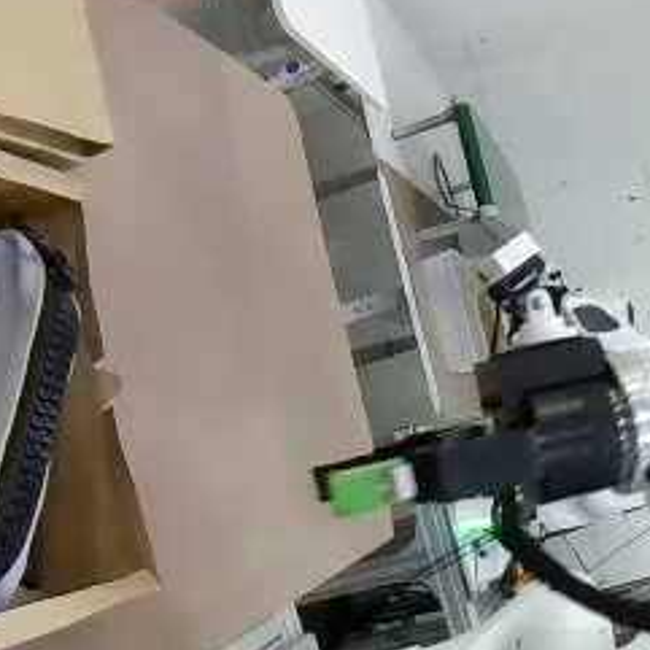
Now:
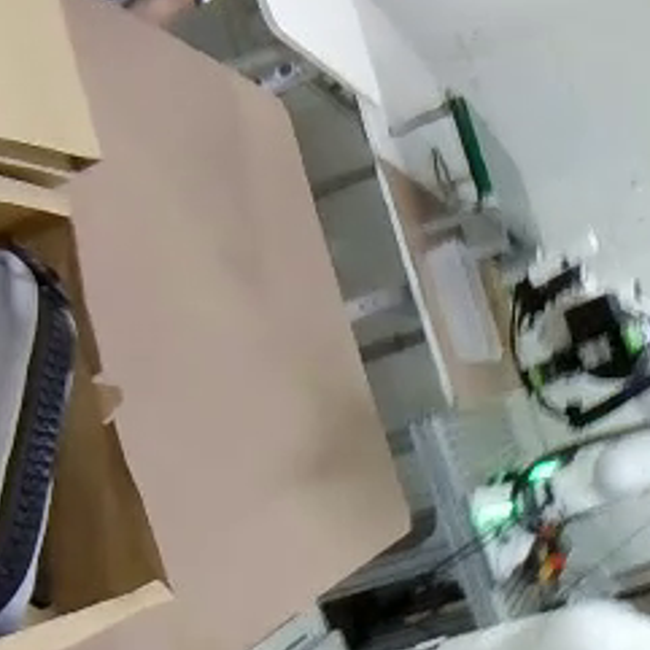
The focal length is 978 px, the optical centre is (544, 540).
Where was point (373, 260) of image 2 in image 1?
[370, 264]
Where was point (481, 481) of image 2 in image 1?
[463, 493]
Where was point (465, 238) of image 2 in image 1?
[461, 247]
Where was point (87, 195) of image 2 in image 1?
[97, 181]
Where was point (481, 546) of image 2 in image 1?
[459, 557]
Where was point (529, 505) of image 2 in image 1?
[510, 520]
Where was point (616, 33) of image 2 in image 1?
[624, 53]
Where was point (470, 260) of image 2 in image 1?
[465, 269]
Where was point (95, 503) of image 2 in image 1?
[87, 488]
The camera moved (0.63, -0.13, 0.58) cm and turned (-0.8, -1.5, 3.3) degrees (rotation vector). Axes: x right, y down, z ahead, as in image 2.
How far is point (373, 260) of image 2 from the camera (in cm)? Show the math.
Match in image 1: (370, 264)
Lens distortion: too large to triangulate
Estimated depth ≈ 277.4 cm
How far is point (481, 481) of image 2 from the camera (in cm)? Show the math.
Match in image 1: (463, 493)
Lens distortion: small
Without the rotation = (463, 493) rotated by (0.8, 1.5, -3.3) degrees = (486, 483)
Shift in x = 486 - 481 = 5 px, too small to triangulate
Estimated depth ≈ 229.1 cm
